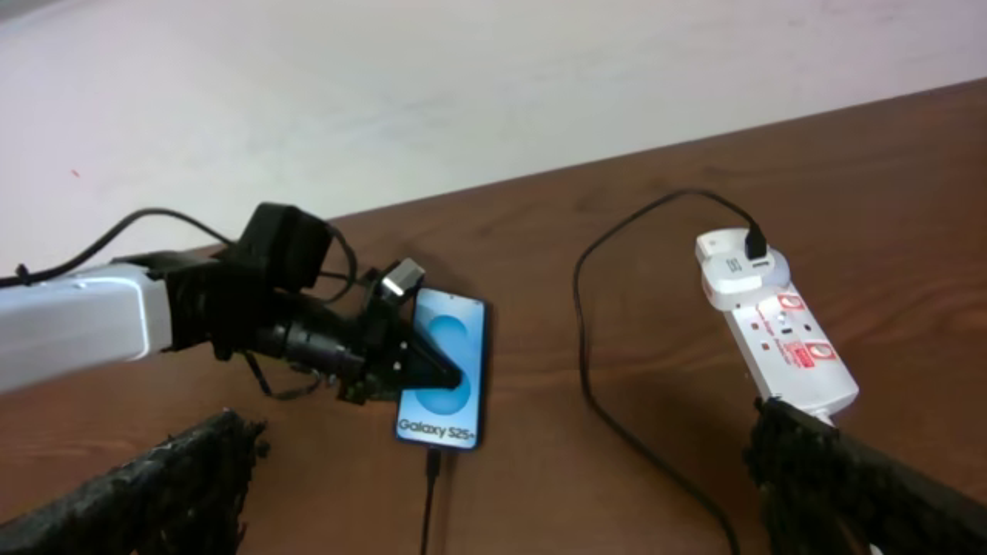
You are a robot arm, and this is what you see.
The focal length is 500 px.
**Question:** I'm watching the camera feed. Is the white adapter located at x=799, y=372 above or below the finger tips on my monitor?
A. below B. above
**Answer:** B

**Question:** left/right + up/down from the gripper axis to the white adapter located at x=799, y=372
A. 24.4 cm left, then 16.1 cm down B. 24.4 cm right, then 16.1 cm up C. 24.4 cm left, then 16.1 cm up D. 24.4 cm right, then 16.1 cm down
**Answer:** D

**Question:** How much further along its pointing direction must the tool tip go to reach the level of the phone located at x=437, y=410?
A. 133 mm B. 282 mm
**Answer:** B

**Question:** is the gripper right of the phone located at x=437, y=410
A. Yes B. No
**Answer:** A

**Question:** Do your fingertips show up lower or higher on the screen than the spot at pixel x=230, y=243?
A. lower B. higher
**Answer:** A

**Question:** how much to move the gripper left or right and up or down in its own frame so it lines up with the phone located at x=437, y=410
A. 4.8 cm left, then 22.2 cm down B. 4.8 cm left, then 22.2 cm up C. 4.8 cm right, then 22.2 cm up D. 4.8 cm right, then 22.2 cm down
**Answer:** A

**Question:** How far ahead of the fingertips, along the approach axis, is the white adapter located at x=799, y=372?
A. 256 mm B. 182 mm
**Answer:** A

